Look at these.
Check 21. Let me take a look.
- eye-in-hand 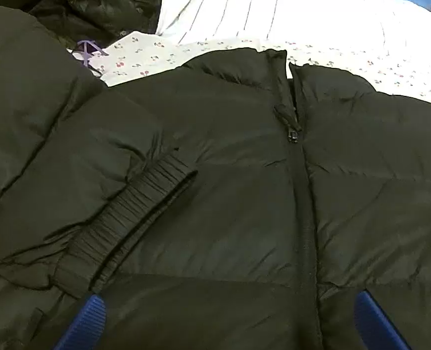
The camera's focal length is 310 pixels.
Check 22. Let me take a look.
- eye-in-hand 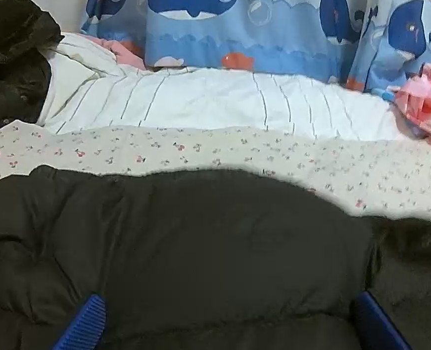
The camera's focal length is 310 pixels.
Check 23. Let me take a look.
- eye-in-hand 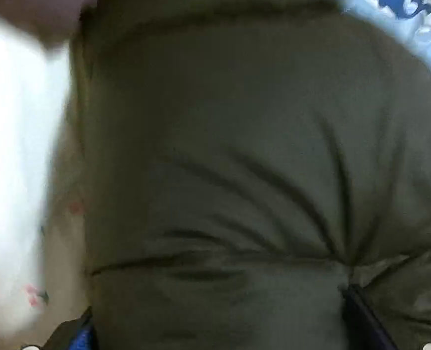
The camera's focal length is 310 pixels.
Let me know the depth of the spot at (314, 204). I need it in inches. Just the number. 4.2
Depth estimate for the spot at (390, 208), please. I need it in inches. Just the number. 4.4
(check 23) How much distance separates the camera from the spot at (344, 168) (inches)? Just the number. 4.4
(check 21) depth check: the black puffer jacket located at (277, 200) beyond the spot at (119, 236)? yes
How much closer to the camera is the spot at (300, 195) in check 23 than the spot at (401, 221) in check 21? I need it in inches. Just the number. 3.9
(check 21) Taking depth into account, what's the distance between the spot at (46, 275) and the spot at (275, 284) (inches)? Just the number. 5.4
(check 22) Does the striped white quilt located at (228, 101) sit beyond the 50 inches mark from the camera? no
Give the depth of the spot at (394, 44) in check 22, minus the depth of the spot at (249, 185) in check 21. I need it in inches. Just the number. 26.3
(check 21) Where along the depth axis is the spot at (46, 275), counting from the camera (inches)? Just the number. 6.0
